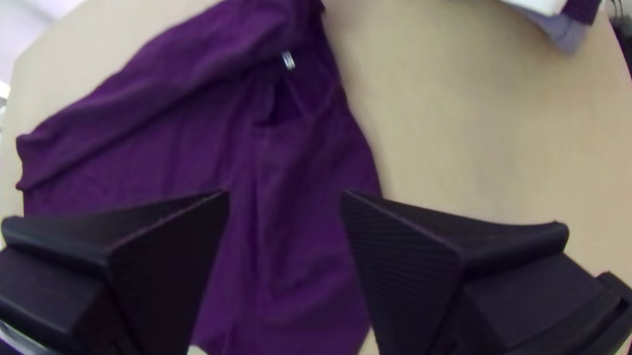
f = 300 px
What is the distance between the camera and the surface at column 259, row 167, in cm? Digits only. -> 26.0
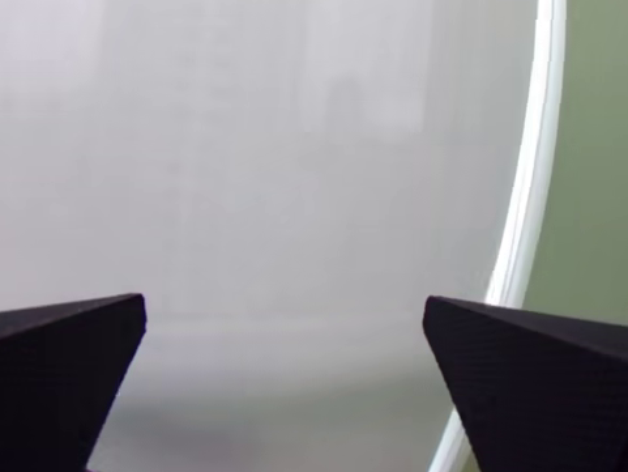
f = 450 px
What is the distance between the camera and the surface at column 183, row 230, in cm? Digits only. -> 34.6
